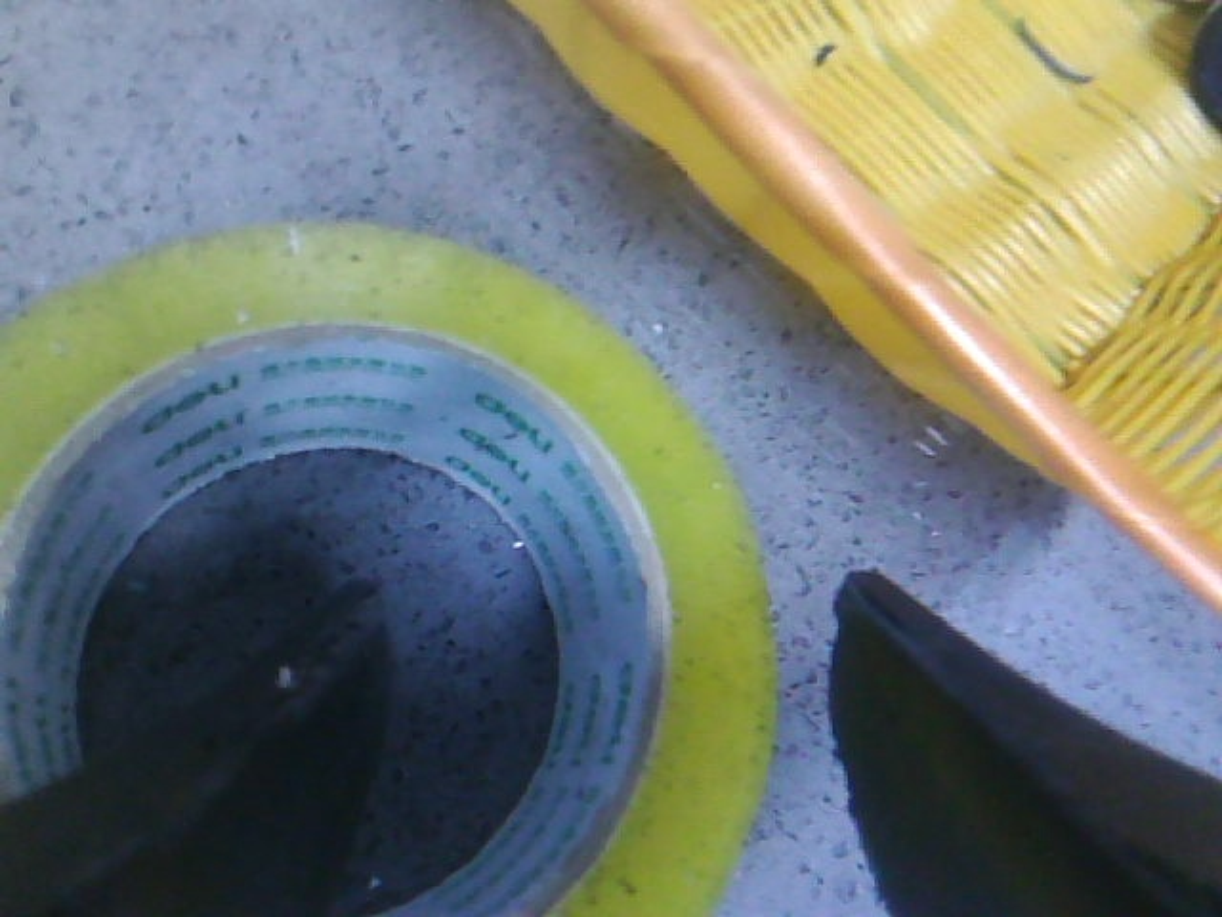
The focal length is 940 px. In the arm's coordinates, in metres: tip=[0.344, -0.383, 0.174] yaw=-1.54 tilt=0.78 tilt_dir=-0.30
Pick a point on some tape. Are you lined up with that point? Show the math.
Tape: at (218, 354)
Where the gripper would land if lowered straight down: (511, 712)
Error right in the image ≈ -0.052 m
Error up in the image ≈ 0.041 m
Image right, in the arm's axes = (cos(yaw), sin(yaw)) = (cos(-1.54), sin(-1.54)) = (0.031, -1.000)
Image up, in the arm's axes = (-sin(yaw), cos(yaw)) = (1.000, 0.031)
Move = error right · image right + error up · image up = -0.052 · (0.031, -1.000) + 0.041 · (1.000, 0.031) = (0.039, 0.053) m
Goal = tip + move = (0.344, -0.383) + (0.039, 0.053) = (0.383, -0.330) m
Distance to move = √(0.039² + 0.053²) = 0.066 m
Lined up (within 0.02 m)? 0.066 ≥ 0.02, so no
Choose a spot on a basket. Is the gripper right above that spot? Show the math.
Basket: at (986, 176)
Where the gripper would land if lowered straight down: (511, 712)
Error right in the image ≈ 0.111 m
Error up in the image ≈ 0.131 m
Image right, in the arm's axes = (cos(yaw), sin(yaw)) = (cos(-1.54), sin(-1.54)) = (0.031, -1.000)
Image up, in the arm's axes = (-sin(yaw), cos(yaw)) = (1.000, 0.031)
Move = error right · image right + error up · image up = 0.111 · (0.031, -1.000) + 0.131 · (1.000, 0.031) = (0.134, -0.107) m
Goal = tip + move = (0.344, -0.383) + (0.134, -0.107) = (0.478, -0.490) m
Distance to move = √(0.134² + (-0.107)²) = 0.171 m
Lined up (within 0.02 m)? 0.171 ≥ 0.02, so no
